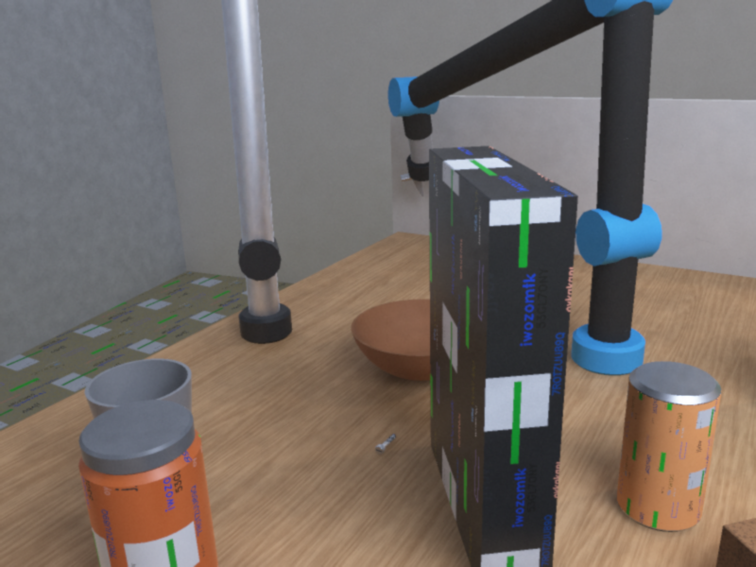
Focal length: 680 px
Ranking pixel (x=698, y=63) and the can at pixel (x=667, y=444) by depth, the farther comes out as pixel (x=698, y=63).
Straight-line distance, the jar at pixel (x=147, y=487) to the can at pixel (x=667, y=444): 37.3 cm.
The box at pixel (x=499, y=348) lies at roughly 42.4 cm from the camera.
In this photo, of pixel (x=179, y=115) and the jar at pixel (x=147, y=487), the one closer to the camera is the jar at pixel (x=147, y=487).
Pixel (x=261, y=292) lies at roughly 89.3 cm from the camera.
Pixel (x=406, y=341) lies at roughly 87.4 cm from the camera.
